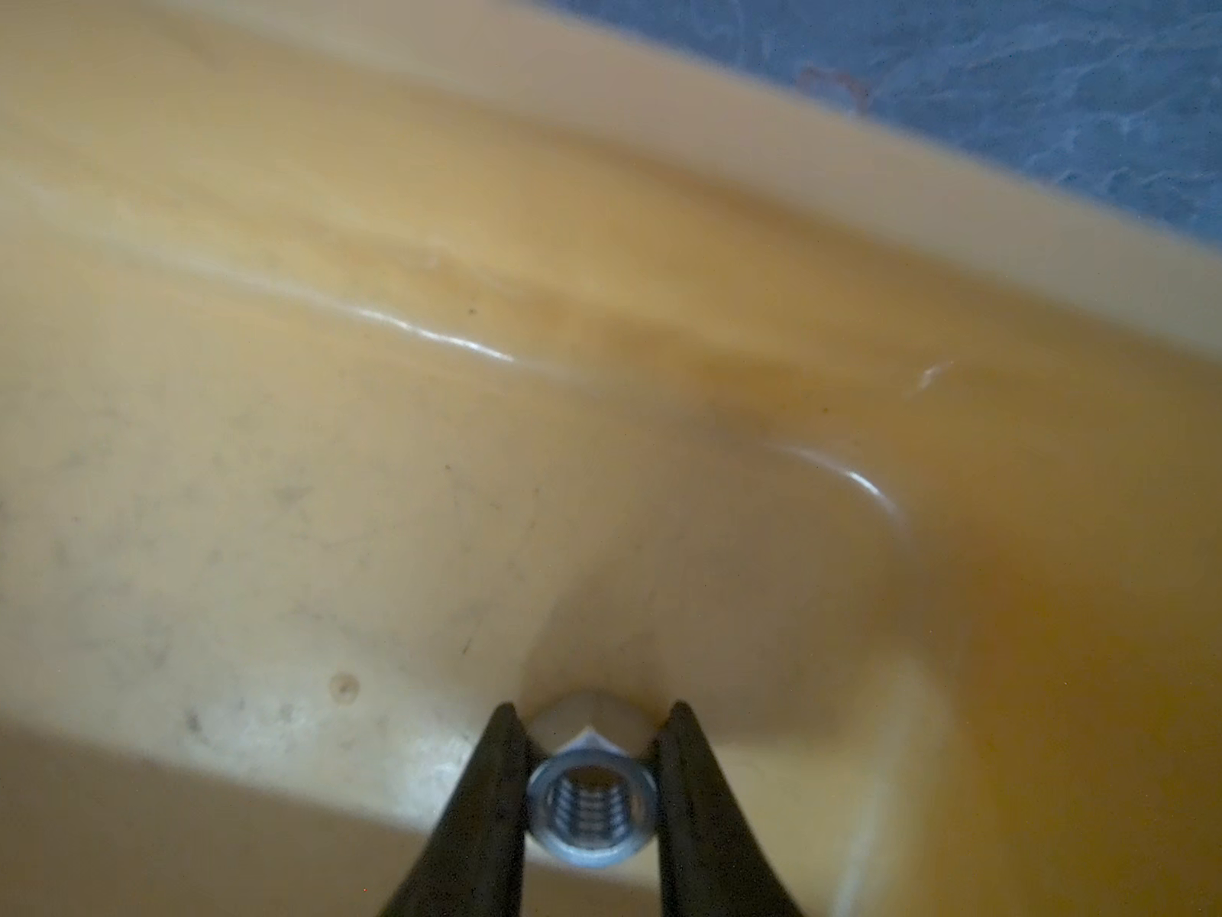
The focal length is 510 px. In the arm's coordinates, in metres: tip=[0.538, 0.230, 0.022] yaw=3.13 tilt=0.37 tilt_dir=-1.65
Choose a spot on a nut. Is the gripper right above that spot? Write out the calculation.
Nut: pixel (589, 802)
Where the gripper would land: (586, 740)
Offset right in the picture ≈ 0.000 m
Offset up in the picture ≈ -0.007 m
Picture right, in the arm's axes = (cos(yaw), sin(yaw)) = (cos(3.13), sin(3.13)) = (-1.000, 0.012)
Picture up, in the arm's axes = (-sin(yaw), cos(yaw)) = (-0.012, -1.000)
Move = offset right × picture right + offset up × picture up = 0.000 × (-1.000, 0.012) + (-0.007) × (-0.012, -1.000) = (0.000, 0.007) m
Target = tip + move = (0.538, 0.230) + (0.000, 0.007) = (0.538, 0.237) m
Length of the move = √(0.000² + 0.007²) = 0.007 m
Lined up (within 0.02 m)? 0.007 < 0.02, so yes
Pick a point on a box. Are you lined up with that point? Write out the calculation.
Box: pixel (244, 477)
Where the gripper would land: (586, 740)
Offset right in the picture ≈ -0.062 m
Offset up in the picture ≈ 0.046 m
Picture right, in the arm's axes = (cos(yaw), sin(yaw)) = (cos(3.13), sin(3.13)) = (-1.000, 0.012)
Picture up, in the arm's axes = (-sin(yaw), cos(yaw)) = (-0.012, -1.000)
Move = offset right × picture right + offset up × picture up = -0.062 × (-1.000, 0.012) + 0.046 × (-0.012, -1.000) = (0.061, -0.047) m
Target = tip + move = (0.538, 0.230) + (0.061, -0.047) = (0.599, 0.183) m
Length of the move = √(0.061² + (-0.047)²) = 0.077 m
Lined up (within 0.02 m)? 0.077 ≥ 0.02, so no
